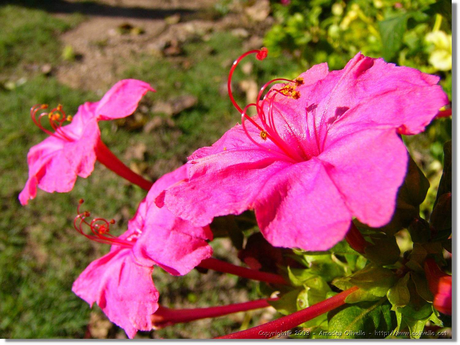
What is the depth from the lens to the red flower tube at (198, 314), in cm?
13.0
